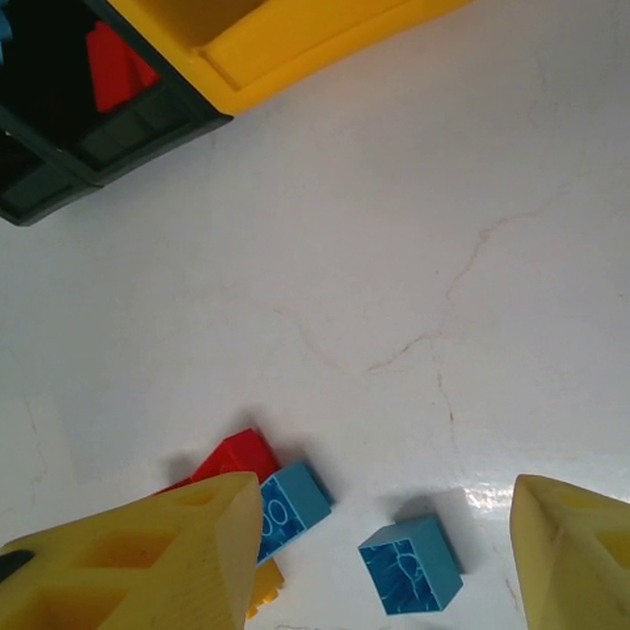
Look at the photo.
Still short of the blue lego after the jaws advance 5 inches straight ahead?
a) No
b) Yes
a) No
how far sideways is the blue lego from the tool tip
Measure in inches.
Right 0.4 inches
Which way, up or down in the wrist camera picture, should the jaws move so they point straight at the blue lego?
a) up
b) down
b) down
